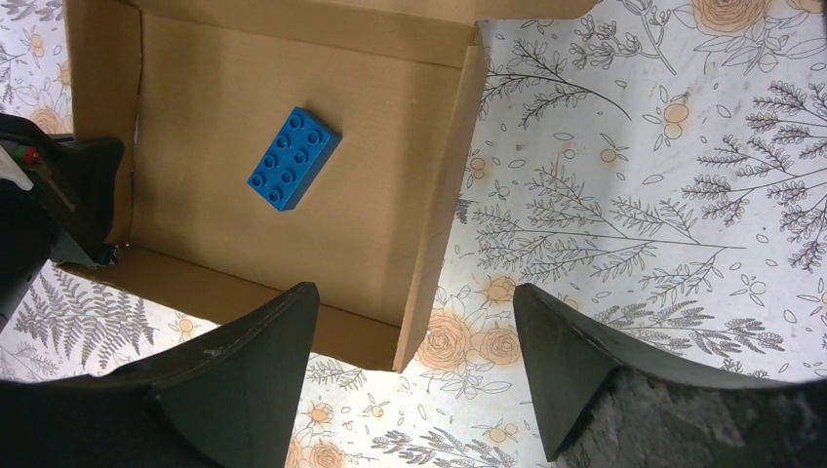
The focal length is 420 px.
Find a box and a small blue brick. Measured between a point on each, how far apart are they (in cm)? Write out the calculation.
Box: at (199, 68), depth ≈ 30.5 cm
Small blue brick: at (305, 141), depth ≈ 27.7 cm
Gap in the image plane ≈ 10.5 cm
Depth gap = 30.5 - 27.7 = 2.8 cm
Distance = sqrt(gap in the image plane^2 + depth gap^2) = sqrt(10.5^2 + 2.8^2) = 10.9 cm
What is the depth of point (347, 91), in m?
0.283
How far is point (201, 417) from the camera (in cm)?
7.1
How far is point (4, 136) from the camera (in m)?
0.193
